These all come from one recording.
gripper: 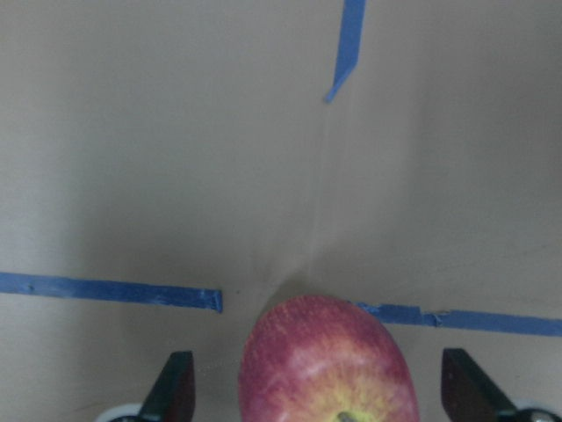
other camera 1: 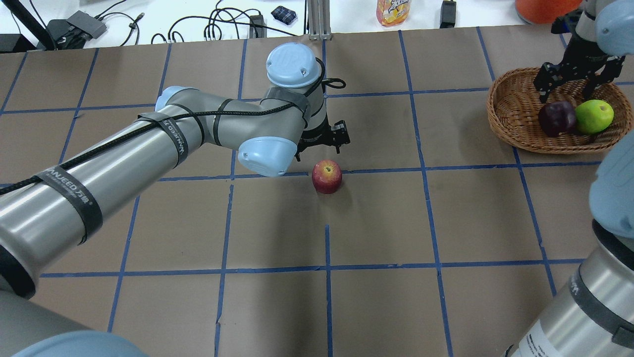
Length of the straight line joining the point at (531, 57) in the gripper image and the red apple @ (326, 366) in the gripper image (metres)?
Roughly 0.160 meters
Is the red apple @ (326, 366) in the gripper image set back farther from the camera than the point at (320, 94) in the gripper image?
No
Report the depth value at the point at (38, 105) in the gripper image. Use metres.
Roughly 0.173 meters
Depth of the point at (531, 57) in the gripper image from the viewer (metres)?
Roughly 0.182 meters
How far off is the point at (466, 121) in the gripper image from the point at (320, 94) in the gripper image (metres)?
Roughly 0.068 meters
